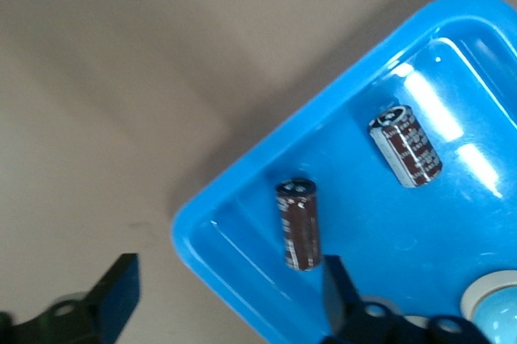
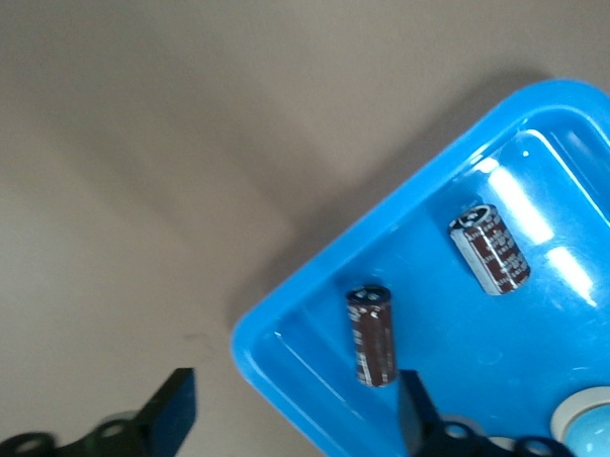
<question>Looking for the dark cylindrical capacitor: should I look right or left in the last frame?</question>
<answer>right</answer>
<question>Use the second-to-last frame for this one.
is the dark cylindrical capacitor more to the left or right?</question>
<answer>right</answer>
